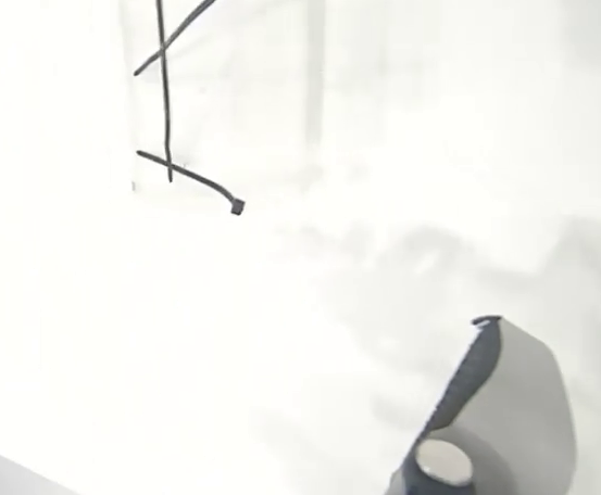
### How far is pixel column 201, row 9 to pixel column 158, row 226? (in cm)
9.8cm

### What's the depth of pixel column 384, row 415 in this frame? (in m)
0.190m

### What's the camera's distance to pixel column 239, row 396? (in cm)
21.9cm

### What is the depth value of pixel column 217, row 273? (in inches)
8.5in

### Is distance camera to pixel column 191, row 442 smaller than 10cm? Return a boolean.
false

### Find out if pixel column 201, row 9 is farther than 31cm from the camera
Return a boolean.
false

